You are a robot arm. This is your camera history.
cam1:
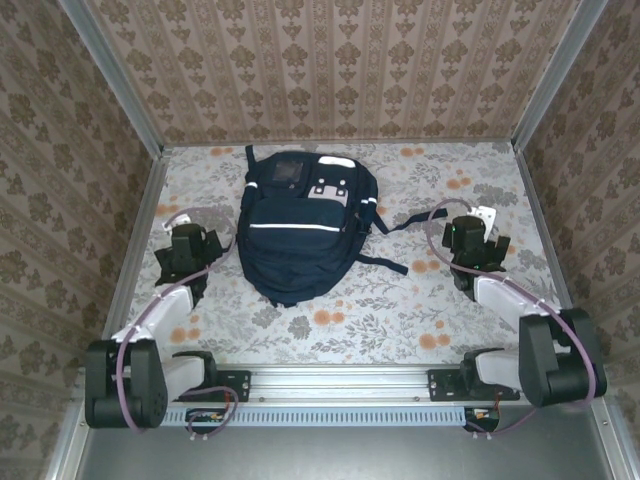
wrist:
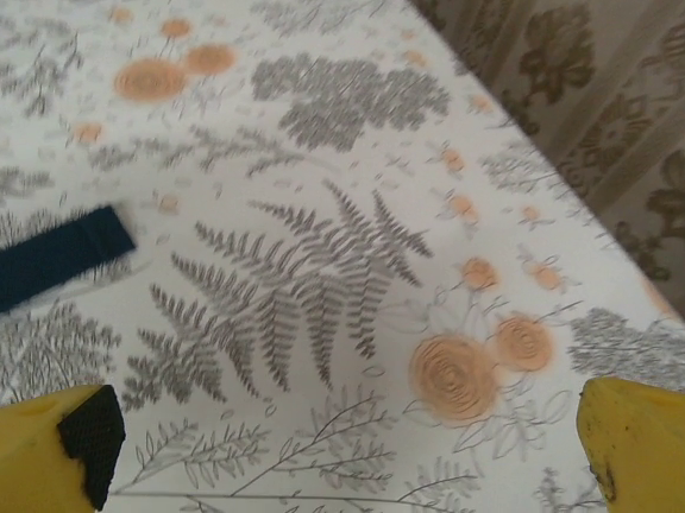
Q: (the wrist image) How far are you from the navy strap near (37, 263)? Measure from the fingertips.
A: 17.4 cm
